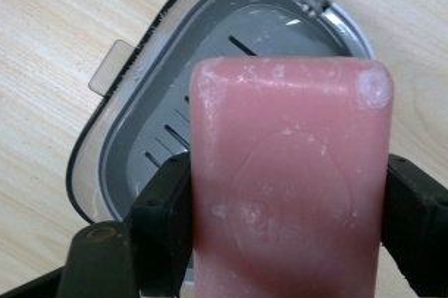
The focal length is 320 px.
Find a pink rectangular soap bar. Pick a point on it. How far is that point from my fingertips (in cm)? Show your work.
Where the fingertips would meet: pixel (281, 172), depth ≈ 11.2 cm
Pink rectangular soap bar: pixel (290, 113), depth ≈ 7.7 cm
Forward = object depth − fingertip depth = 7.7 − 11.2 = -3.5 cm
Right of the fingertips ≈ -0.1 cm
Down from the fingertips ≈ -1.6 cm
Distance = √(forward² + right² + down²) = √((-3.5)² + (-0.1)² + (-1.6)²) = 3.8 cm
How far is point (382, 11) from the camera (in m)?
0.159
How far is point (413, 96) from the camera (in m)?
0.167
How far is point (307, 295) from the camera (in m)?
0.085
